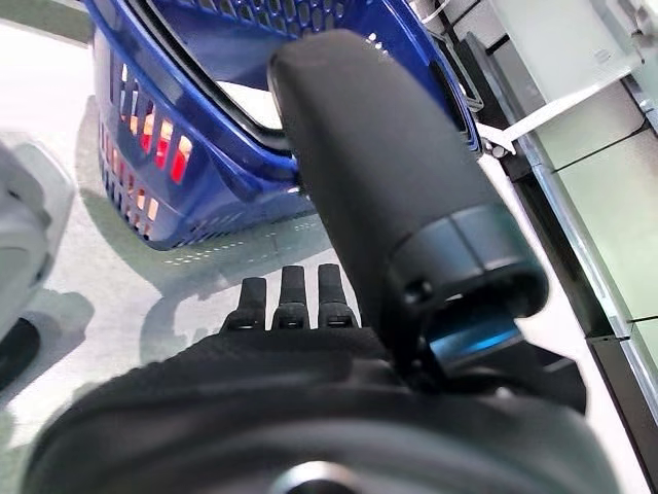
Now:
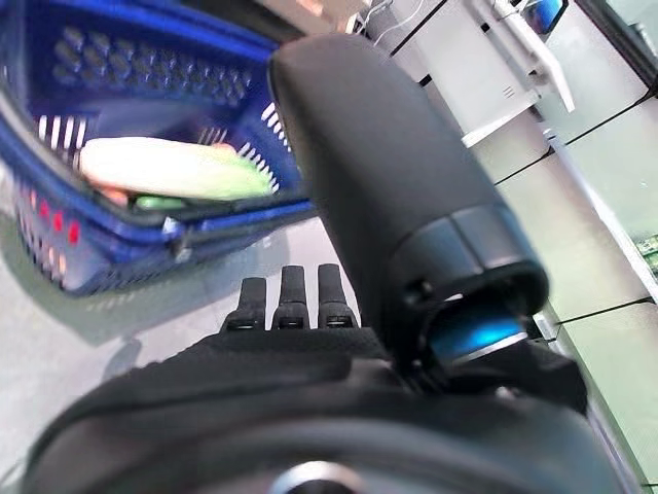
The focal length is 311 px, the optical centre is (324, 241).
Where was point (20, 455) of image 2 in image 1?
hidden
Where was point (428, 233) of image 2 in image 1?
on the gripper
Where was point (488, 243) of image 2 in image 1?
on the gripper
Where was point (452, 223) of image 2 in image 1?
on the gripper
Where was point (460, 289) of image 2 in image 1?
on the gripper
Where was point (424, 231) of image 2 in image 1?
on the gripper
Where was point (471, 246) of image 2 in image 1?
on the gripper
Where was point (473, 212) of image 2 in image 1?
on the gripper
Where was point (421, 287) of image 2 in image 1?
on the gripper
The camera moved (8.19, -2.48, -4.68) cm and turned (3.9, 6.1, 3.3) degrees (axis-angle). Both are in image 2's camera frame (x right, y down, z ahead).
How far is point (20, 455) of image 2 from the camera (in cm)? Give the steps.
In image 1: hidden, so can't triangulate
Estimated depth ≈ 35.6 cm
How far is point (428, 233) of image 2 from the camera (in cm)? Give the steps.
In image 1: it moves with the camera, so can't triangulate
Estimated depth ≈ 5.5 cm
